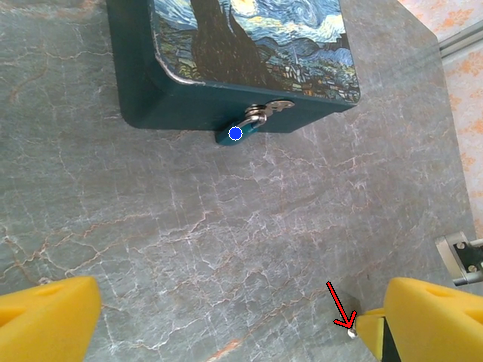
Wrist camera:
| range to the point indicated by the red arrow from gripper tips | 246 mm |
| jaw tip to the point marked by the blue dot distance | 148 mm |
